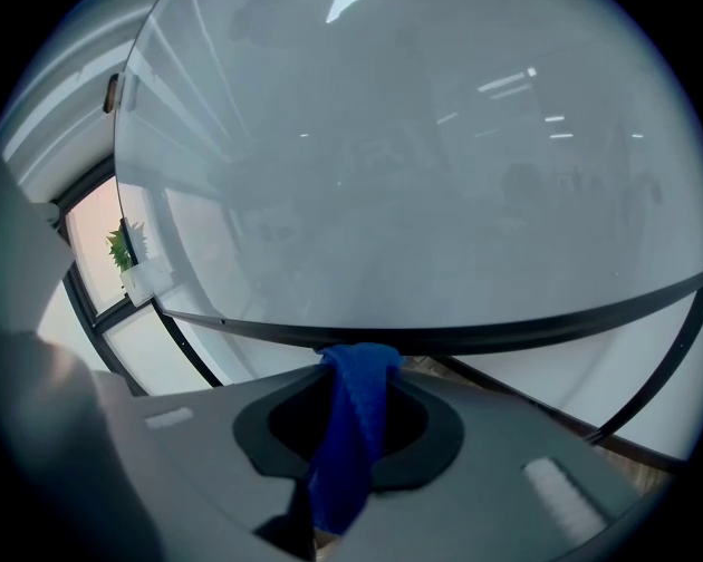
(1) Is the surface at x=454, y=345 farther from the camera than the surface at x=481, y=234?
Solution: yes
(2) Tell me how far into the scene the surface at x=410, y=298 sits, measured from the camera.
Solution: around 9.6 cm
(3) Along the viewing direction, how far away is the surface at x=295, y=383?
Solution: around 7.5 cm
